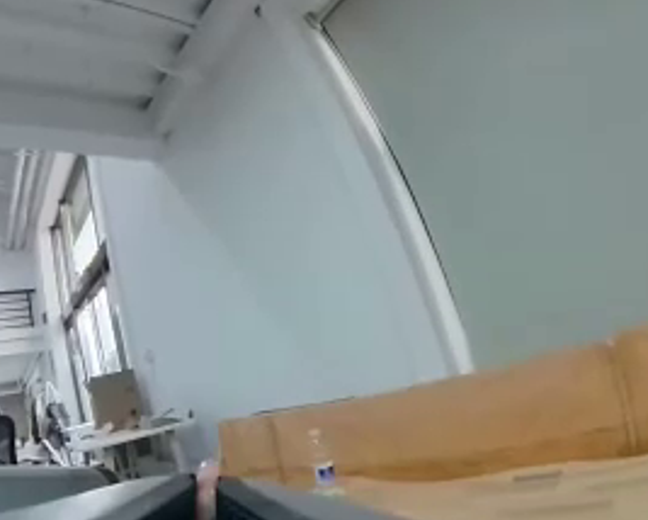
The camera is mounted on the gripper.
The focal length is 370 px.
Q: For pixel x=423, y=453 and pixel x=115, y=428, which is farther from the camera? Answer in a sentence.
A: Checking pixel x=423, y=453 against pixel x=115, y=428, the farther from the camera turns out to be pixel x=115, y=428.
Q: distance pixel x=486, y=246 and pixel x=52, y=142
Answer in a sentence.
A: A straight line from pixel x=486, y=246 to pixel x=52, y=142 would be 2.25 meters long.
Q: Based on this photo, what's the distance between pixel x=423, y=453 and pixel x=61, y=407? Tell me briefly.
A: The distance from pixel x=423, y=453 to pixel x=61, y=407 is 5.75 meters.
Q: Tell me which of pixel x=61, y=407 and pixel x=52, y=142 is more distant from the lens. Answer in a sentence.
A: Of pixel x=61, y=407 and pixel x=52, y=142, the more remote from the camera is pixel x=61, y=407.
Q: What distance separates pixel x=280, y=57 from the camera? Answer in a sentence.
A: The distance between the camera and pixel x=280, y=57 comes out to 1.64 meters.
